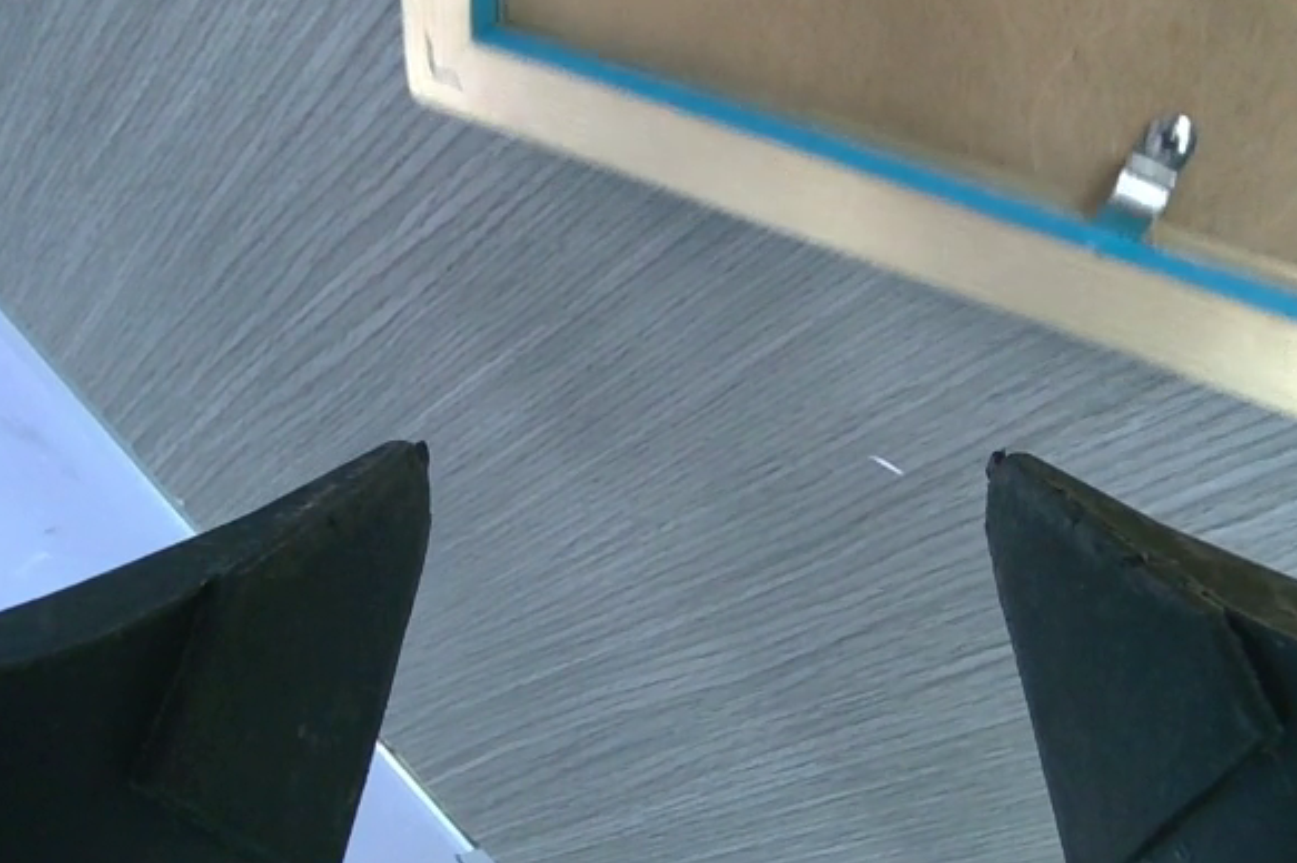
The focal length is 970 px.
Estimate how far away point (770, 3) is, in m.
0.165
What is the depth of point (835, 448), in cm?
19.9
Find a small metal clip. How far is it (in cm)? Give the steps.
Location: (1164, 147)
Edges: (1122, 231), (1180, 114)
Size in pixels = √((1180 - 1122)² + (231 - 114)²) = 131 px
Actual size ≈ 2.0 cm
Depth = focal length × actual size / size in pixels = 970 × 2.0 / 131 = 14.8 cm
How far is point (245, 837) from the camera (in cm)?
9.2
